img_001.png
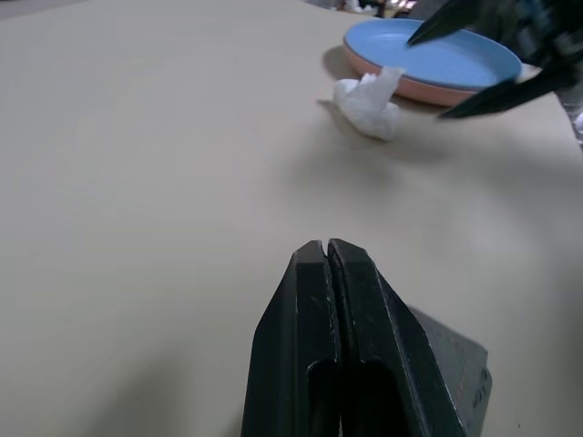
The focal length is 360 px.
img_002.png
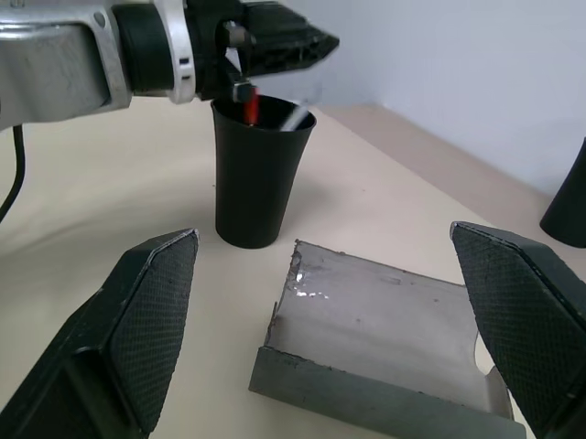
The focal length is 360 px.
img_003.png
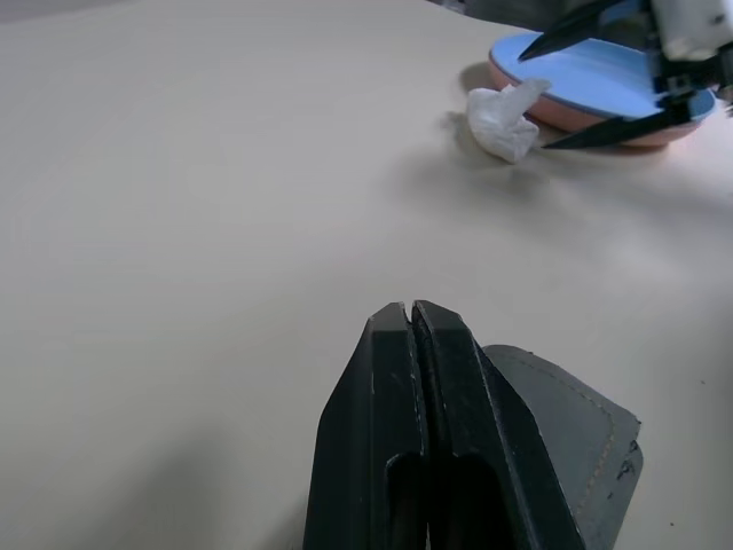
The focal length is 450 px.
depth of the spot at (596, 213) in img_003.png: 27.2 centimeters
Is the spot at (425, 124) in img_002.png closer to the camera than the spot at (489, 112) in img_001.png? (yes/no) No
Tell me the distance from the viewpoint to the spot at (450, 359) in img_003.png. 7.1 centimeters
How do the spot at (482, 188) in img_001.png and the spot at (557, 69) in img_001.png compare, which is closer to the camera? The spot at (557, 69) in img_001.png
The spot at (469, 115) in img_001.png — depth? 23.8 centimeters
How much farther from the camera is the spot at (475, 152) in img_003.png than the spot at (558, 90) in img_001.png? 9.8 centimeters
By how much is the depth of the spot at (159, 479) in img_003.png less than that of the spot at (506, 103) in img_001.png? 9.2 centimeters
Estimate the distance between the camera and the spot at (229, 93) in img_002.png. 21.3 centimeters
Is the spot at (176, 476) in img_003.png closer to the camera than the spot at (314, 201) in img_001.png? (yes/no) Yes
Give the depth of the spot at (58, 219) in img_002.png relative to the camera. 30.1 centimeters
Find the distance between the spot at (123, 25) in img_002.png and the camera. 18.9 centimeters
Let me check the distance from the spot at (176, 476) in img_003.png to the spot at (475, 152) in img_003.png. 26.1 centimeters
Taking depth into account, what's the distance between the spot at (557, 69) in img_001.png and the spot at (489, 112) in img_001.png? 4.0 centimeters
